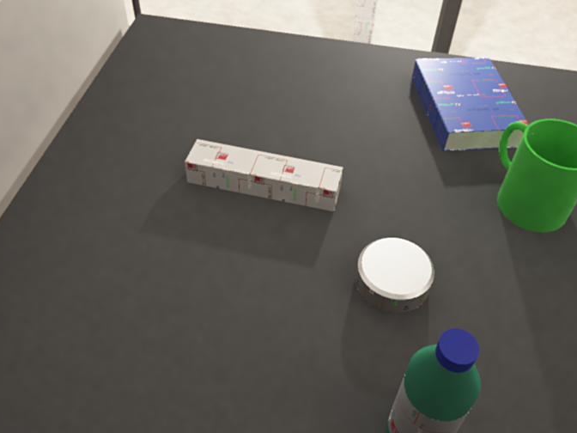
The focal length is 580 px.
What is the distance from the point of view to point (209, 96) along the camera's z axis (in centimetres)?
88.7

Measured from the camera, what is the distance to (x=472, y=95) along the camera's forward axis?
0.853m

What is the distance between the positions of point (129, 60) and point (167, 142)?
0.693 feet

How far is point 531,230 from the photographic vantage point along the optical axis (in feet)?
2.374

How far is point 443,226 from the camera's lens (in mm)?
725

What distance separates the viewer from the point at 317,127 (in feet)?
2.777

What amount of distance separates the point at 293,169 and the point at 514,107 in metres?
0.355

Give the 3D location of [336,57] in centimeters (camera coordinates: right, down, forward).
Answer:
(8.0, -26.5, 97.0)

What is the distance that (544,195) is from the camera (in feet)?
2.227

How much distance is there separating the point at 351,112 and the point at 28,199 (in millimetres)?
456

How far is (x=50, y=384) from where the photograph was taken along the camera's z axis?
57.5cm

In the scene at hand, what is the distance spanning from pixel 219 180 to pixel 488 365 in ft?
1.267

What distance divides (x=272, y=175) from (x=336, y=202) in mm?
88

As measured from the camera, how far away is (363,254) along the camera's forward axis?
0.647 m

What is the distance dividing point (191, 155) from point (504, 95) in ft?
1.537

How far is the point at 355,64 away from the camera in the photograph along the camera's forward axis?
95.9 cm

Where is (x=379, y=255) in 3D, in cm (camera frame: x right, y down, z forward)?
(10.2, 4.4, 64.7)

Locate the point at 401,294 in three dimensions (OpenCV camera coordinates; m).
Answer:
(0.119, 0.082, 0.613)
